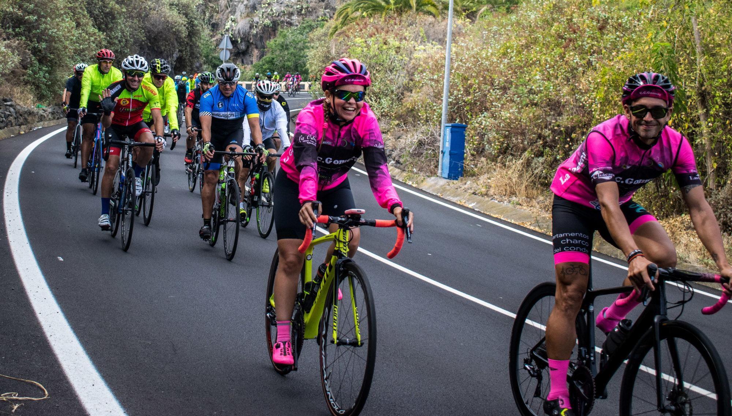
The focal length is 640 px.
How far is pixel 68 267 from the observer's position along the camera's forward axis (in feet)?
22.3

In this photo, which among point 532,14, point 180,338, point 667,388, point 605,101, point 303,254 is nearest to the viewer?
point 667,388

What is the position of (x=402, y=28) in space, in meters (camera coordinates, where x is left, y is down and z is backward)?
(-1.61, -8.03, -28.66)

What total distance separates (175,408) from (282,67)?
76.1 m

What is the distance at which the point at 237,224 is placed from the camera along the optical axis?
25.1 ft

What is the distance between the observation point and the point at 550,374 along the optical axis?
3801mm

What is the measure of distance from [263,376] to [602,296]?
8.28ft

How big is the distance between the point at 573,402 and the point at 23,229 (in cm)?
720

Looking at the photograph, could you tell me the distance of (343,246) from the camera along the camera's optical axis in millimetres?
3898

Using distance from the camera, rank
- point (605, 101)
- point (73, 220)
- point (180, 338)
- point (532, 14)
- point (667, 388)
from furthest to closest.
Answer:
point (532, 14)
point (605, 101)
point (73, 220)
point (180, 338)
point (667, 388)

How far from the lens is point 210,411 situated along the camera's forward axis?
3.93 m

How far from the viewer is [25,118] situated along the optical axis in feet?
67.8

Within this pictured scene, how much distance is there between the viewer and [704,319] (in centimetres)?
669

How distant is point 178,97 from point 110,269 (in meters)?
15.3

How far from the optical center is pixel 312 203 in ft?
12.2

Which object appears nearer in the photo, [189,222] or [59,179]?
[189,222]

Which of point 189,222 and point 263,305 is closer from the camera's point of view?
point 263,305

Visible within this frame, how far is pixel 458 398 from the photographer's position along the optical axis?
14.4 feet

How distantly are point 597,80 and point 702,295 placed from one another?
5.10m

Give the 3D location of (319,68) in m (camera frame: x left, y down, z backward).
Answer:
(2.34, -7.03, -32.34)

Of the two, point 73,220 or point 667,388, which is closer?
point 667,388

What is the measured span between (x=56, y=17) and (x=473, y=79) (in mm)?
19235

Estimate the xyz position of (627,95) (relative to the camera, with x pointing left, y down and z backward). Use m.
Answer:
(-1.46, -0.63, -3.59)
